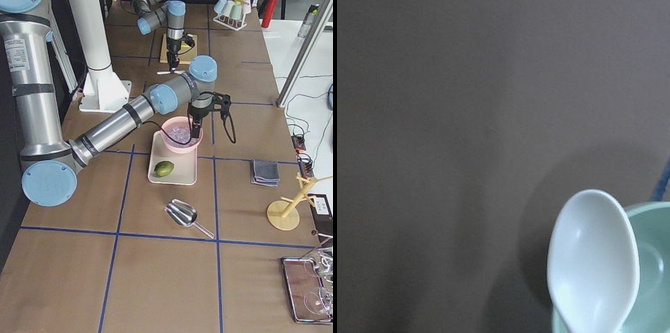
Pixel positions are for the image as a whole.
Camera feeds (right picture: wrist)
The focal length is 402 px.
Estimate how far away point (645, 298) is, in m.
0.296
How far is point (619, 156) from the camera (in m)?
0.286
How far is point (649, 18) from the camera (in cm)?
27.5
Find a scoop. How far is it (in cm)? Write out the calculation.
Position in the image: (592, 272)
Endpoints: (548, 286), (638, 286)
Apparent size = 638 − 548 = 90 px
Real size ≈ 3.5 cm
Depth = focal length × real size / apparent size = 402 × 3.5 / 90 = 15.6 cm
